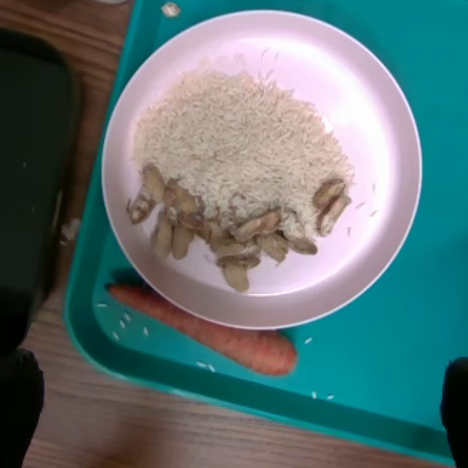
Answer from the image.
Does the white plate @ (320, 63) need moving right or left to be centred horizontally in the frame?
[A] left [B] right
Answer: A
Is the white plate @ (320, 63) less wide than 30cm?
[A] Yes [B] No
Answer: A
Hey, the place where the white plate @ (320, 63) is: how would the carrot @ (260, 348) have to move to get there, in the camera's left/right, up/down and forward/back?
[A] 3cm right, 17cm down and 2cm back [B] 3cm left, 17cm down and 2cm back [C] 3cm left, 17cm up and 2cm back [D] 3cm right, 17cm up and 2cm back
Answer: D
